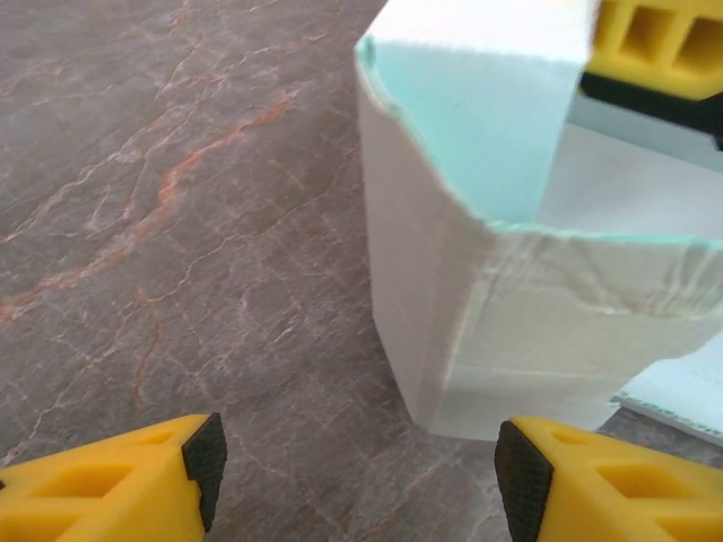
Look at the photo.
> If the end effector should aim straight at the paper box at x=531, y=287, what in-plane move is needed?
Right 26 mm, up 40 mm
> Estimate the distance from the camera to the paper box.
68 mm
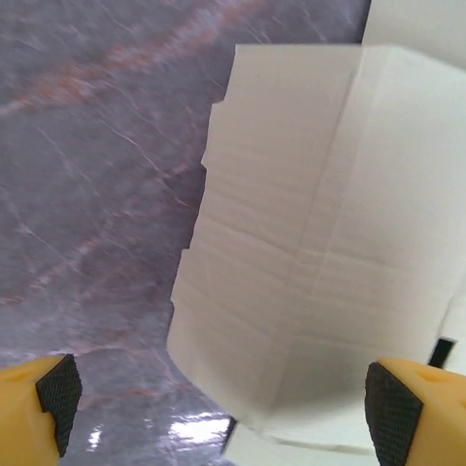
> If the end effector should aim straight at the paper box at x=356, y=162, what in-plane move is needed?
Right 30 mm, up 49 mm
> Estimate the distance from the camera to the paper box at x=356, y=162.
86 mm
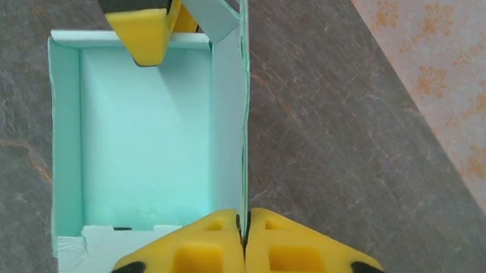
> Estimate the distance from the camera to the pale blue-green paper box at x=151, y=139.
209 mm
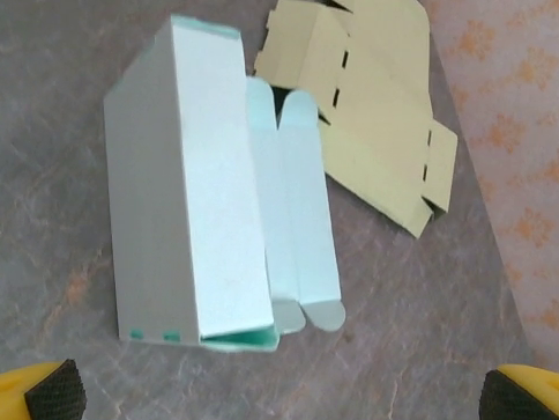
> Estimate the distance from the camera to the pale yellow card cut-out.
438 mm
